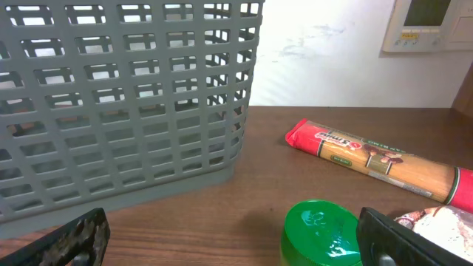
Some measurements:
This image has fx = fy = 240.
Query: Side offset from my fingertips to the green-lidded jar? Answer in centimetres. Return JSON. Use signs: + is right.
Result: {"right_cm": 6.4}
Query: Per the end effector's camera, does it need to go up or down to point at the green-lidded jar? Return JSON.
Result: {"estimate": "down"}
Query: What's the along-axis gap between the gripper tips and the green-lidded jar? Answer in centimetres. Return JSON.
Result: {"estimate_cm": 5.8}
